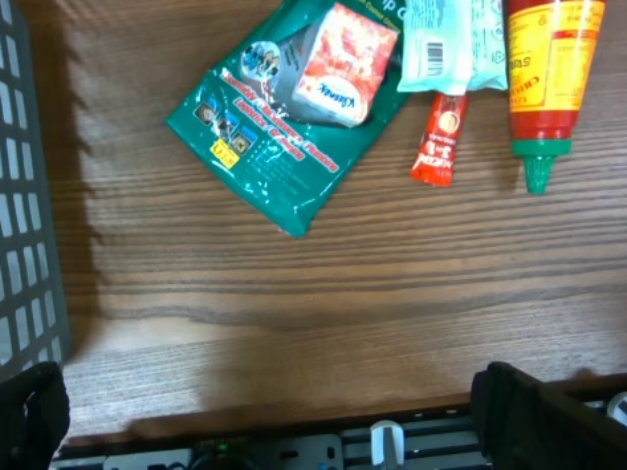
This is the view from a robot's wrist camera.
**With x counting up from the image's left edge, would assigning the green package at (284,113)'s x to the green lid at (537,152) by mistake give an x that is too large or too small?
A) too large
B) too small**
B)

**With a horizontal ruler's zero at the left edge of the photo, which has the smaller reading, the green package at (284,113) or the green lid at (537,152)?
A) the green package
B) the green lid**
A)

